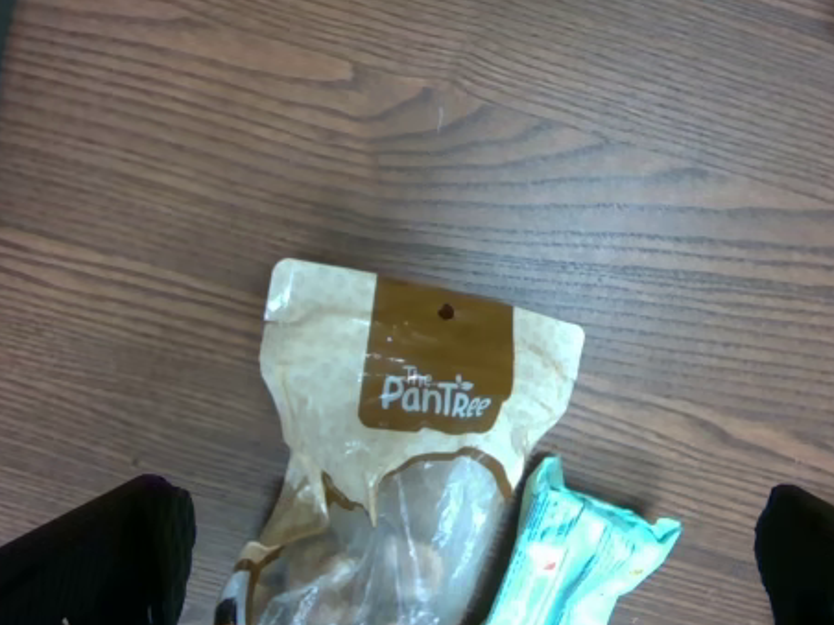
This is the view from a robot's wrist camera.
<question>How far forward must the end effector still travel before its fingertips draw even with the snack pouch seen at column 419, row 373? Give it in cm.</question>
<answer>It's 14.2cm.</answer>
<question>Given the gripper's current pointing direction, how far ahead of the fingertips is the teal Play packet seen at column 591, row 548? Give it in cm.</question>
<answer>About 12.8cm, forward only.</answer>
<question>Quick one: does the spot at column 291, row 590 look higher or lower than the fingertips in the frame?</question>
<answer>In the frame, the spot at column 291, row 590 appears lower than the fingertips.</answer>
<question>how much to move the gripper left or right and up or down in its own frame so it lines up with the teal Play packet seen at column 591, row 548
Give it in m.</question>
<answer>The gripper should go 0.057m to the right and 0.154m down.</answer>
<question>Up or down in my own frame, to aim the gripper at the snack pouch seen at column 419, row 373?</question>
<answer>To aim directly at the snack pouch seen at column 419, row 373, the end effector must shift, in its own frame, down.</answer>
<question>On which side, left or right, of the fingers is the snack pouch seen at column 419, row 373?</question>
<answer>The answer is left.</answer>
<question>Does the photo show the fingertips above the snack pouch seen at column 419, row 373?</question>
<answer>No.</answer>
